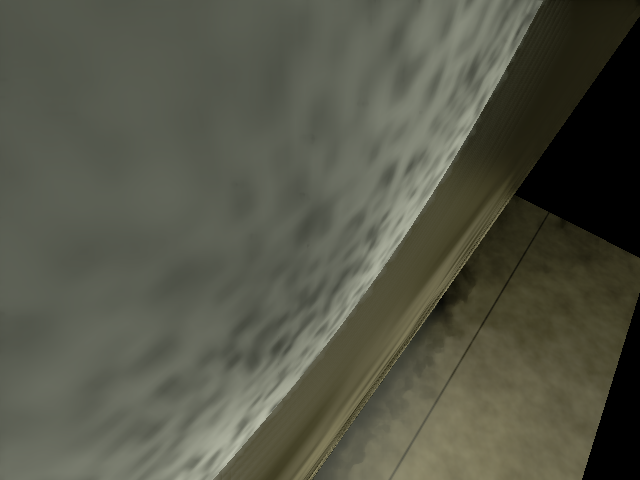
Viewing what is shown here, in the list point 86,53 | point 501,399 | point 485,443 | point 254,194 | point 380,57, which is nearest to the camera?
point 86,53

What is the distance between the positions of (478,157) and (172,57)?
11.0 cm

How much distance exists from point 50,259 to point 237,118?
83 mm

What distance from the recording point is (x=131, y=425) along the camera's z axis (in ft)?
0.68

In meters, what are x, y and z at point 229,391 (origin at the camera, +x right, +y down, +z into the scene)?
(-0.084, 0.141, 0.313)

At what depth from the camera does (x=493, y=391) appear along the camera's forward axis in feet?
4.30

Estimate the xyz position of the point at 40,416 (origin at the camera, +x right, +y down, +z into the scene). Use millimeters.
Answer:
(-120, 76, 144)

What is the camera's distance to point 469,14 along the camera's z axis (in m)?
0.26

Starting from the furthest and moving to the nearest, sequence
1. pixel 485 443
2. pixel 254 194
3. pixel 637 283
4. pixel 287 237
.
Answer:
1. pixel 637 283
2. pixel 485 443
3. pixel 287 237
4. pixel 254 194

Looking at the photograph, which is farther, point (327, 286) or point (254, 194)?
point (327, 286)

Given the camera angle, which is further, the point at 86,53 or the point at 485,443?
the point at 485,443

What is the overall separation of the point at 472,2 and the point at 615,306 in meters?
1.86

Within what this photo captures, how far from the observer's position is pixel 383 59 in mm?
201

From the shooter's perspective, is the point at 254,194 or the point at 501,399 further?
the point at 501,399

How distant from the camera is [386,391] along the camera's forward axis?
129.8cm

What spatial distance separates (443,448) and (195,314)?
1.32 meters

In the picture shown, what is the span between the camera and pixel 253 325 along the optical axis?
27.1 centimetres

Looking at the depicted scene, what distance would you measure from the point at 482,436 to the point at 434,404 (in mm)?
186

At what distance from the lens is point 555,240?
176.5cm

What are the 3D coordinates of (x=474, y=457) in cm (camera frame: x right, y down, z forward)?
(54.2, 76.3, 117.7)

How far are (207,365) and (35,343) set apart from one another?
136 millimetres

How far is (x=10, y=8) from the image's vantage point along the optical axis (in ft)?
0.24

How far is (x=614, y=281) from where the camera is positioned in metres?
1.63
